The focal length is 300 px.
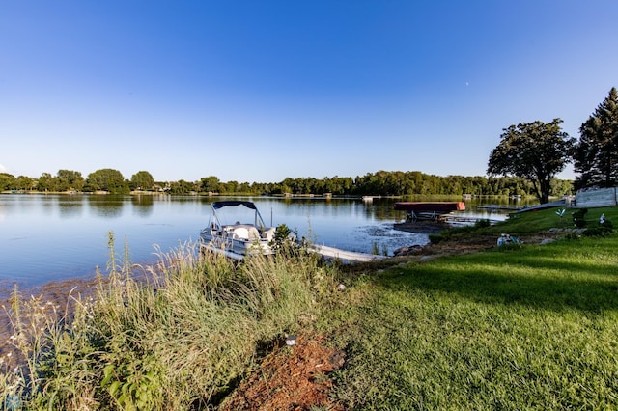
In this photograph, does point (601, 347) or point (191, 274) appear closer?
point (601, 347)

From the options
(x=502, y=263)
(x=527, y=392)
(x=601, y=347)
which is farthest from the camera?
(x=502, y=263)

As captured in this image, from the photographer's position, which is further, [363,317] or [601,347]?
[363,317]

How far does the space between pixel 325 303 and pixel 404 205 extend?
2918 cm

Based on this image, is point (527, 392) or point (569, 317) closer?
point (527, 392)

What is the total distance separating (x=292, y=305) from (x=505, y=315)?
313 centimetres

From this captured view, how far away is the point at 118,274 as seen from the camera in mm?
5117

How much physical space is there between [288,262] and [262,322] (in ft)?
6.91

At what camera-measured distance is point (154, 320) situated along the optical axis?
4.32 m

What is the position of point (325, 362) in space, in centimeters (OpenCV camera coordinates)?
(20, 185, 357)

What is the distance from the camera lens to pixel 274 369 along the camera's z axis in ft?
11.8

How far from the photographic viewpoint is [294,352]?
386cm

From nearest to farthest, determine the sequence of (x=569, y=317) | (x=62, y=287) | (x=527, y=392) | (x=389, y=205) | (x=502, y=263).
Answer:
1. (x=527, y=392)
2. (x=569, y=317)
3. (x=502, y=263)
4. (x=62, y=287)
5. (x=389, y=205)

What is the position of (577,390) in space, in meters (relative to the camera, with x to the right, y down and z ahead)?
(2.38, 1.64, 2.69)

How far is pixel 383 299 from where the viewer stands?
5.37 m

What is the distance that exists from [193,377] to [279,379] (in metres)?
1.08

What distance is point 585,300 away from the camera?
14.7 ft

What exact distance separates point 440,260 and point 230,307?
18.3 ft

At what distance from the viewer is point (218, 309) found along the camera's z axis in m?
4.81

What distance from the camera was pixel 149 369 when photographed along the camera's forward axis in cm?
296

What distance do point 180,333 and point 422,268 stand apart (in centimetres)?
543

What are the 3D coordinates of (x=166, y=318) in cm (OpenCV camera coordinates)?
(-214, 170, 455)

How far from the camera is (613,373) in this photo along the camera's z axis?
9.30 ft
